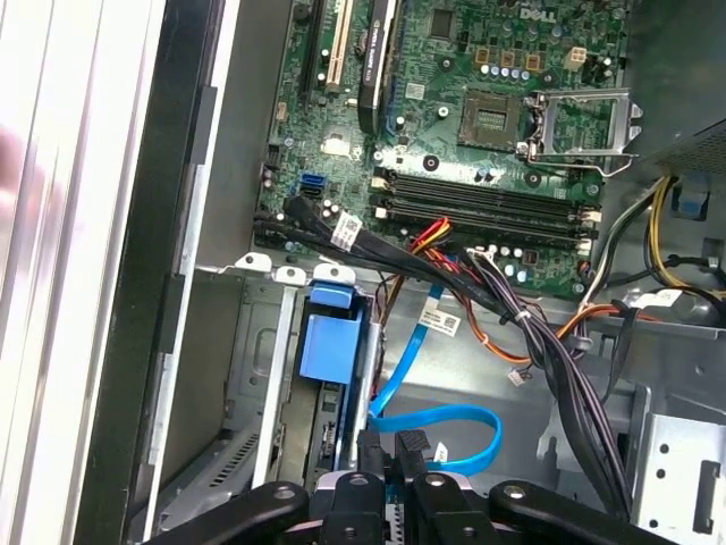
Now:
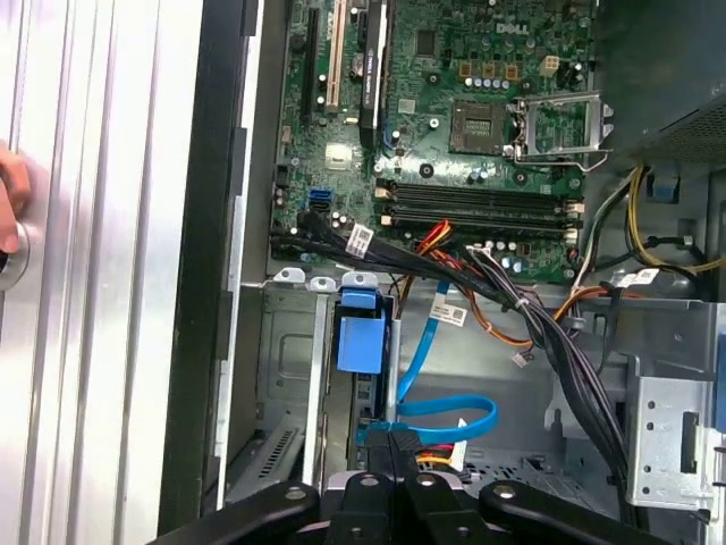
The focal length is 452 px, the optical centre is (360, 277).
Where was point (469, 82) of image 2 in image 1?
[485, 70]
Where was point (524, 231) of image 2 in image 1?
[532, 236]
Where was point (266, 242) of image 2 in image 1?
[249, 227]
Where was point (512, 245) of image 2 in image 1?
[517, 252]
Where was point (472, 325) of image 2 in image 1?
[466, 335]
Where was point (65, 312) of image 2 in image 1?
[31, 285]
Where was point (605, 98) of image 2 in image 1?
[634, 97]
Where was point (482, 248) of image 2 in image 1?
[484, 251]
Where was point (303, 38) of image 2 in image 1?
[308, 8]
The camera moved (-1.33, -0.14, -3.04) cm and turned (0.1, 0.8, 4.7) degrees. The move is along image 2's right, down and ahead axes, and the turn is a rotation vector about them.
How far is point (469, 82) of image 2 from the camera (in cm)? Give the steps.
In image 1: (485, 70)
Lens distortion: small
Without the rotation = (485, 70) rotated by (-0.1, -0.8, -4.7) degrees = (461, 62)
Disparity in y = 62 − 82 = -20 px
Pixels from centre = 62 − 277 = -215 px
Depth = (focal length × move down − pixels from centre × move ahead) ÷ disparity = (452 × (-0.14) − (-215) × (-3.04)) ÷ (-20) = (-63.28 − 653.6) ÷ (-20) = -716.88 ÷ (-20) = 35.8 cm
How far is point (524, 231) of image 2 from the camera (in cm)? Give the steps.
In image 1: (532, 236)
Lens distortion: small
Without the rotation = (532, 236) rotated by (-0.1, -0.8, -4.7) degrees = (521, 223)
Disparity in y = 223 − 231 = -8 px, too small to triangulate
Depth by eye ≈ 33.6 cm
